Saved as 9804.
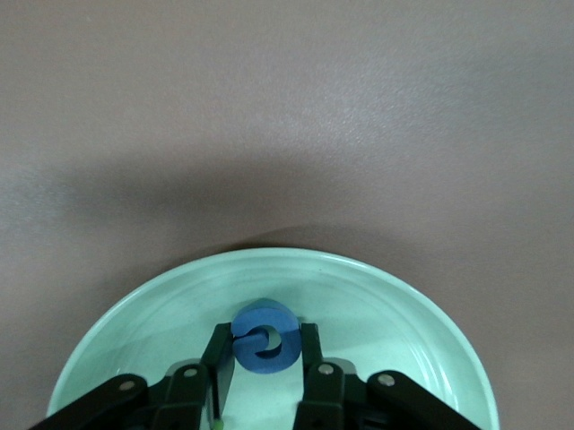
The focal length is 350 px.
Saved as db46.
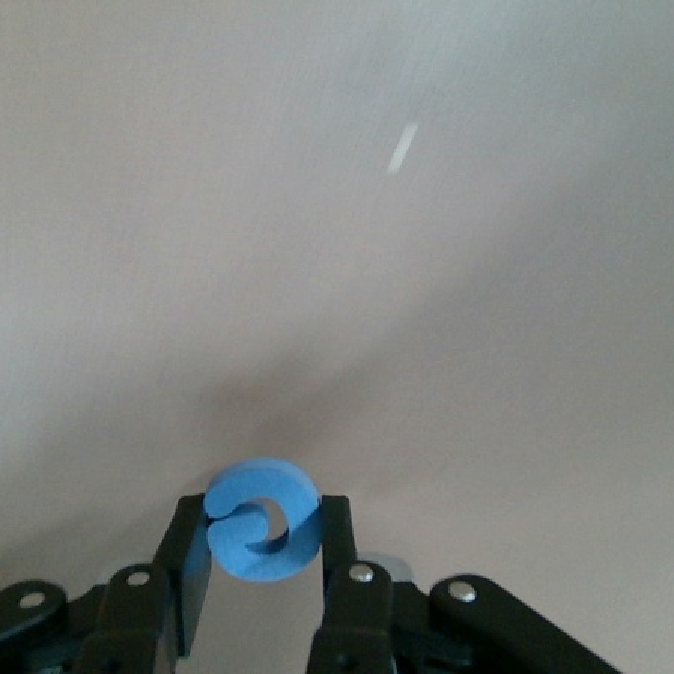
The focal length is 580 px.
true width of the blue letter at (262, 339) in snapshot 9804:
28 mm
